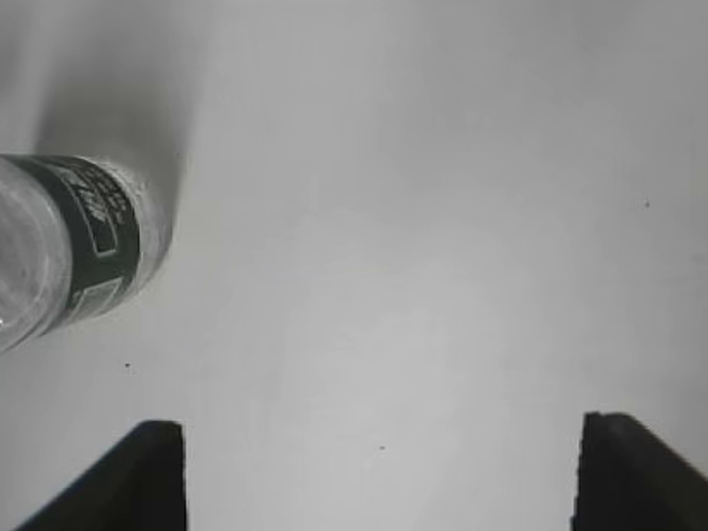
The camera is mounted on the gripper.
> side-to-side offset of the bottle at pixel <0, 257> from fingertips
9.5 cm to the left, more or less.
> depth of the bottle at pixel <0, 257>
21.5 cm.
